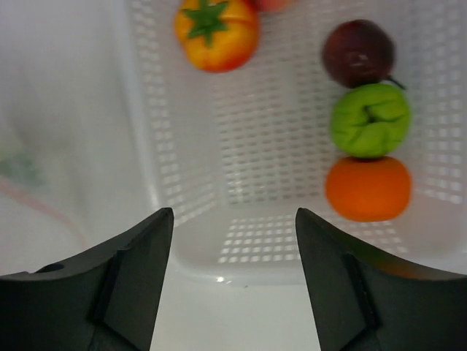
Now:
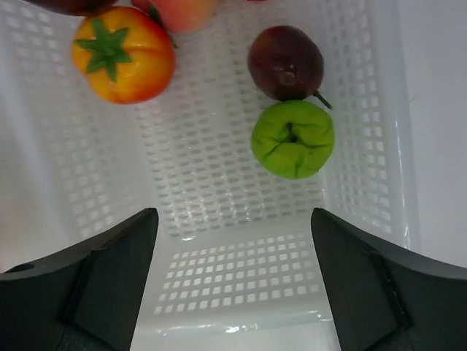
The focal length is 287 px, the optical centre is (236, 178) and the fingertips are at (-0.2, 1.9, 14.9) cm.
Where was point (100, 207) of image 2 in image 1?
[170, 164]
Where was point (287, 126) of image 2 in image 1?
[365, 109]
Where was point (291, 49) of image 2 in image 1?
[367, 41]
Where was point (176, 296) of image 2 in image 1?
[236, 251]
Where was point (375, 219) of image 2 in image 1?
[440, 191]
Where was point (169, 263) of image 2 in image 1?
[229, 226]
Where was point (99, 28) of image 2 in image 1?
[203, 1]
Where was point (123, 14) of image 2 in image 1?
out of view
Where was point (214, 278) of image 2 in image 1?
[273, 240]
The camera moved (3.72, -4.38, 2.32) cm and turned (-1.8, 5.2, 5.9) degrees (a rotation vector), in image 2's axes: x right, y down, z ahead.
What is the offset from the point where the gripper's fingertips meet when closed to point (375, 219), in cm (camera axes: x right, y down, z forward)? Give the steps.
In image 1: (440, 191)
Lens distortion: small
Corrected for the turn = (440, 191) rotated by (1.8, -5.2, -5.9) degrees = (403, 163)
Parallax in y = 163 - 219 = -56 px
Pixels from centre = 163 - 178 = -15 px
Depth = (focal length × move down - pixels from centre × move ahead) / parallax = (287 × (-4.38) - (-15) × 2.32) / (-56) = (-1257.06 - (-34.8)) / (-56) = -1222.26 / (-56) = 21.8 cm
Right of the camera = (x - centre x) × depth / focal length = (375 - 236) × 21.8 / 287 = 10.6 cm
Down from the camera = (y - centre y) × depth / focal length = (219 - 178) × 21.8 / 287 = 3.1 cm
Offset = (right, down, depth) - fingertips = (10.6, 3.1, 21.8) - (-0.2, 1.9, 14.9) = (10.8, 1.2, 6.9) cm
Is that point where the fingertips would close? no
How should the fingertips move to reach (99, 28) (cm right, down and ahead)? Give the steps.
In image 1: (203, 1)
Lens distortion: small
Corrected for the turn = (203, 1) rotated by (1.8, -5.2, -5.9) degrees = (156, -9)
Parallax in x = 156 - 99 = 57 px
Pixels from centre = 156 - 236 = -80 px
Depth = (focal length × move right - pixels from centre × move ahead) / parallax = (287 × 3.72 - (-80) × 2.32) / 57 = (1067.64 - (-185.6)) / 57 = 1253.24 / 57 = 22.0 cm
Right of the camera ≈ -10.7 cm
Down from the camera ≈ -11.6 cm
Offset = (right, down, depth) - fingertips = (-10.7, -11.6, 22.0) - (-0.2, 1.9, 14.9) = (-10.5, -13.5, 7.1) cm
Is that point where the fingertips would close? no
